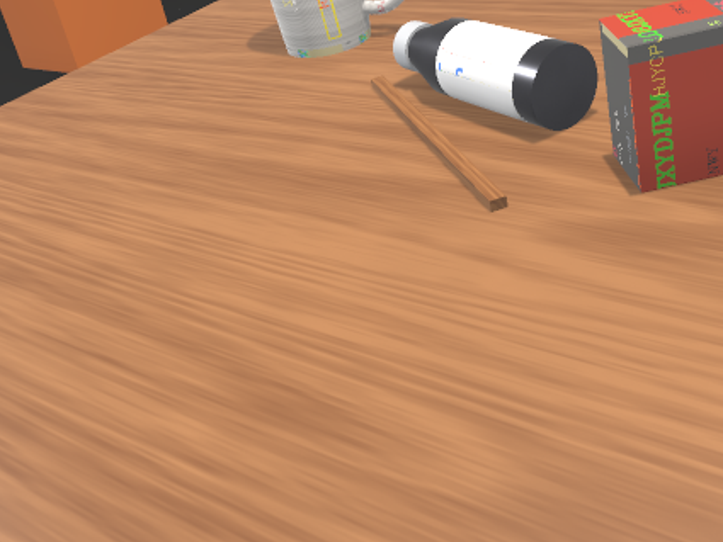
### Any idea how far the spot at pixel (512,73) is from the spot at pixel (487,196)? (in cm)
8

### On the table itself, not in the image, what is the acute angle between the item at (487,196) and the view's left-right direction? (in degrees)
74

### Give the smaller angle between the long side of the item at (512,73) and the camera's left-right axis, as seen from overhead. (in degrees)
57

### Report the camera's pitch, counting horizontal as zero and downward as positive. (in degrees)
30

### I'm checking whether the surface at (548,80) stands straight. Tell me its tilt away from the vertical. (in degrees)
0

